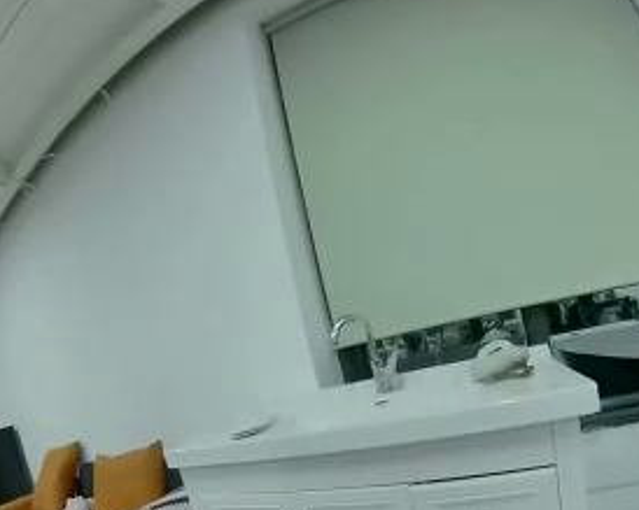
depth from camera for the vanity located at (416, 501)
[m] Roughly is fine. Leave out the unit.
=> 0.6
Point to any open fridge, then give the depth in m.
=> not found
